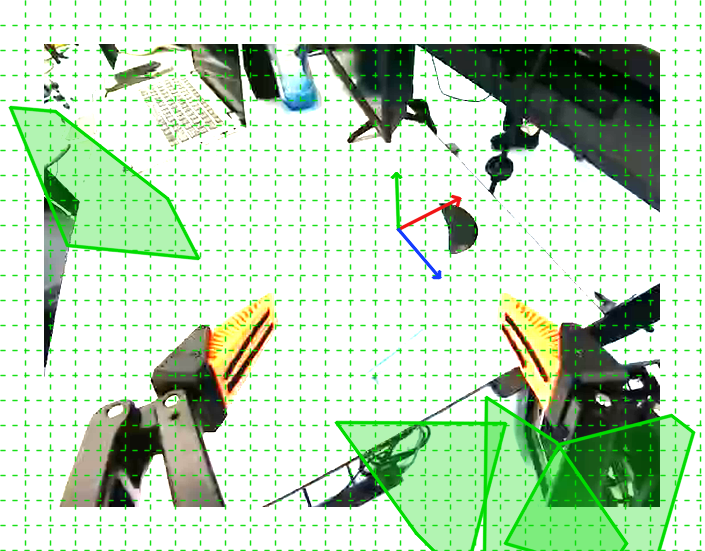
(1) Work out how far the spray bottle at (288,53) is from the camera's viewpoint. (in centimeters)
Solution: 48.7
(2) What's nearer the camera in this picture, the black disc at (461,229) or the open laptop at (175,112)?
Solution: black disc
